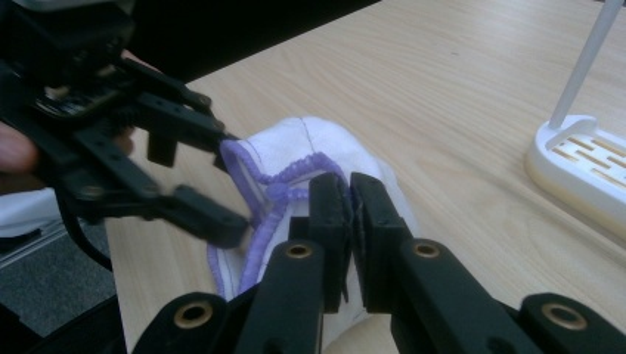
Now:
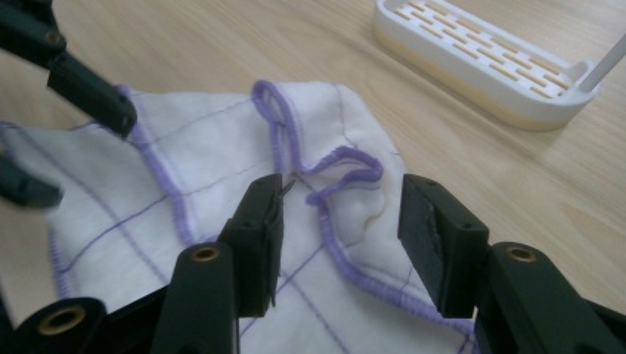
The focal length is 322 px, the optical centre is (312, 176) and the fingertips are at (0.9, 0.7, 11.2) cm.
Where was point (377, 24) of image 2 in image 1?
[534, 164]
